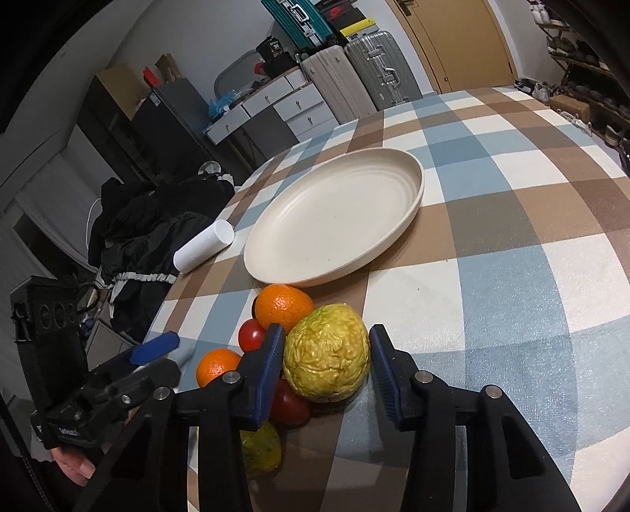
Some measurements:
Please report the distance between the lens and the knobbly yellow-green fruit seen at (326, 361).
10.4 centimeters

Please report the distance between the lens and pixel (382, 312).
15.9 centimeters

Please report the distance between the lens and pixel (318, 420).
13.0 centimeters

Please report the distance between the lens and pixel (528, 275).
11.4 centimeters

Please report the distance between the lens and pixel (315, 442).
12.0 centimeters

